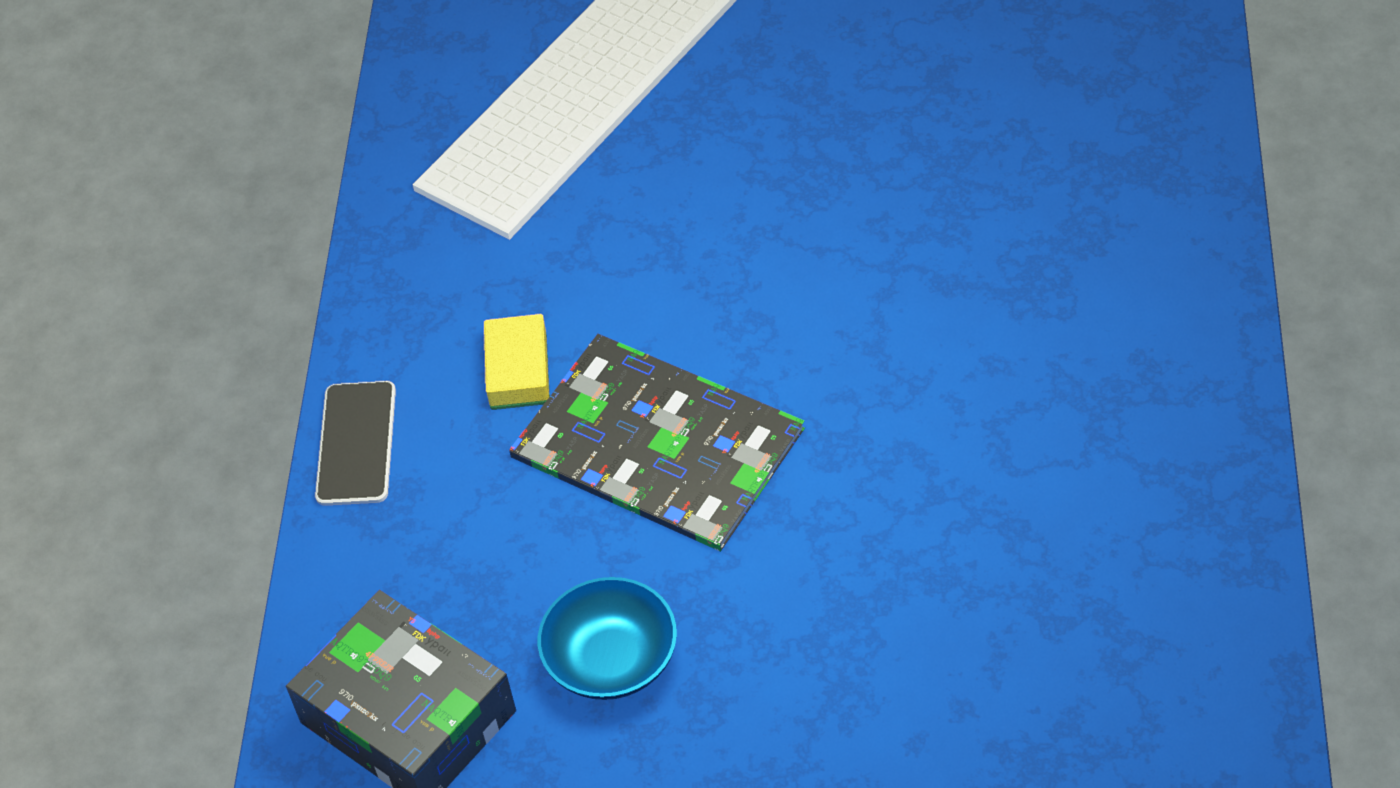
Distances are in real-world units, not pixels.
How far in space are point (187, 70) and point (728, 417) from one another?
1.968 meters

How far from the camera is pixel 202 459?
3.711 metres

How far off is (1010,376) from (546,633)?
53.2 centimetres

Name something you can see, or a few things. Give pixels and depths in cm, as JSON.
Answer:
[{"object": "keyboard", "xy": [564, 108], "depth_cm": 278.0}, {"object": "book", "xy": [658, 441], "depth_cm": 250.4}]

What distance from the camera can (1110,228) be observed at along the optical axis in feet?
8.653

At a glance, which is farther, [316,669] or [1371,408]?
[1371,408]

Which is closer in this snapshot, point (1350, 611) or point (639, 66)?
point (639, 66)

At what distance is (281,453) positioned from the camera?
12.159 feet

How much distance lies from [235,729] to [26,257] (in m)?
0.951

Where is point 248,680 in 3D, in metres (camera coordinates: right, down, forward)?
(-0.609, 0.387, 3.477)

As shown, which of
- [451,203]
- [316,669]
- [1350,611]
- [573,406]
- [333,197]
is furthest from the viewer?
[333,197]

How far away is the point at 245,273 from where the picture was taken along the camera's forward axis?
3.920 m

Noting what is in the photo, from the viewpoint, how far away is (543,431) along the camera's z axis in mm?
2523

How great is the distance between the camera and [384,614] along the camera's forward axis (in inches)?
92.21

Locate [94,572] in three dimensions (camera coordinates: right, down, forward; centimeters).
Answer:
(-84.7, 25.0, 360.6)

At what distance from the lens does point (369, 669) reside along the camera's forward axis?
2.308 metres

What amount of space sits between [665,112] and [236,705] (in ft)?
3.752

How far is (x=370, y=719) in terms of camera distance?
2.276 meters
